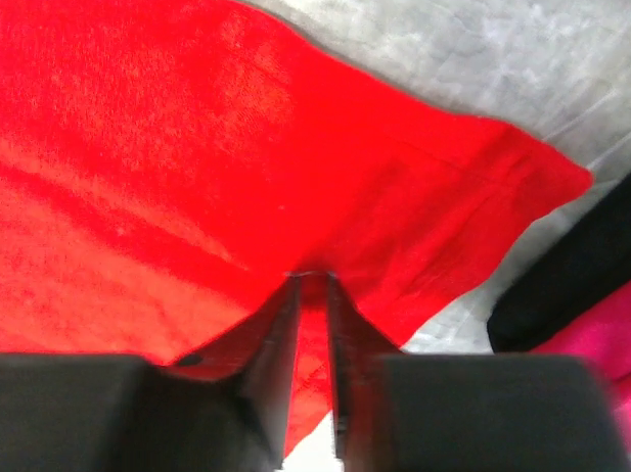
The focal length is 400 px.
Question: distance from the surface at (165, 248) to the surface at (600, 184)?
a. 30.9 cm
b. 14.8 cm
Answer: b

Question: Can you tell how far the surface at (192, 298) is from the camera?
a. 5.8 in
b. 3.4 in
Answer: a

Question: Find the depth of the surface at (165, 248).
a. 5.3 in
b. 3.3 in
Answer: a

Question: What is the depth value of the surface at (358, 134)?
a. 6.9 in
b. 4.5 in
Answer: b

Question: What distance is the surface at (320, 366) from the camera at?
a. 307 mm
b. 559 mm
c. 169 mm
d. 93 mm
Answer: c

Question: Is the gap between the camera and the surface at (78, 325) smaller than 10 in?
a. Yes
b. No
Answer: a

